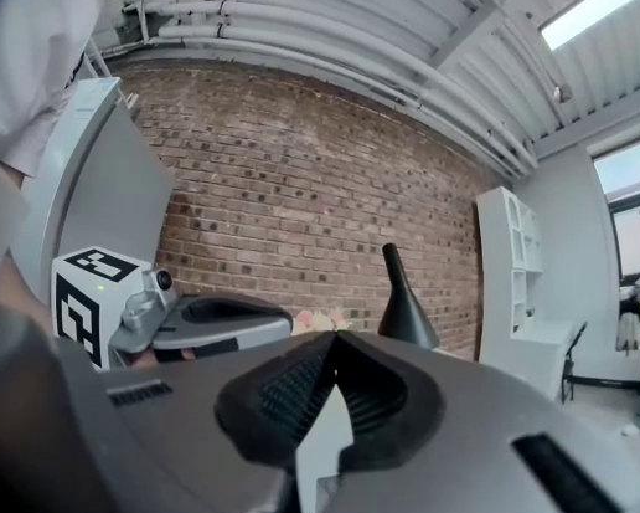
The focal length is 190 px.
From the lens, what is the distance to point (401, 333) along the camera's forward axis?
1.284 feet

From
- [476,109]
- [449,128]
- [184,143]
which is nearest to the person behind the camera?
[184,143]

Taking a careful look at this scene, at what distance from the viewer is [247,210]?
863 millimetres

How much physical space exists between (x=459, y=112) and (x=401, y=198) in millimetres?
1071

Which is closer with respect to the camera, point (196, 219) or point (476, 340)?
point (196, 219)

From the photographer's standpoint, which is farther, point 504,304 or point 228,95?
point 504,304

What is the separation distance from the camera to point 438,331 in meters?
1.133

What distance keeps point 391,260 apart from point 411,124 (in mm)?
1477

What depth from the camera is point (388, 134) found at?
1158 mm

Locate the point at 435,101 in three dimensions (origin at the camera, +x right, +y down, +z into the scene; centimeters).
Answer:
(91.4, -122.6, 102.2)

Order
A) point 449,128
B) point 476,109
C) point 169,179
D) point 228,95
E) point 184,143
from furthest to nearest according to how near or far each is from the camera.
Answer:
point 449,128 → point 476,109 → point 228,95 → point 184,143 → point 169,179

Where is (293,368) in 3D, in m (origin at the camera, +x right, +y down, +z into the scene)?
(-0.012, 0.047, 0.075)

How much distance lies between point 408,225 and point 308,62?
129.9 centimetres

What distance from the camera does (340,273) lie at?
96.6 cm

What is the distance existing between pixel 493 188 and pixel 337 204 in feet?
6.732

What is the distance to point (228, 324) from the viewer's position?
0.468 feet

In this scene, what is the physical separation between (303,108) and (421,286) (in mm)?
1386

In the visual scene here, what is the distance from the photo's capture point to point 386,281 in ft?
3.411

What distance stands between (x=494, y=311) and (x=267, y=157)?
1.933 metres

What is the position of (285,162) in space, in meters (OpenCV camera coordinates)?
(-0.192, -0.503, 0.928)

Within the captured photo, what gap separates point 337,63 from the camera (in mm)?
882

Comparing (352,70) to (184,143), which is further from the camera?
(352,70)

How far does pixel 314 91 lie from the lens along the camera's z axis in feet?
3.349
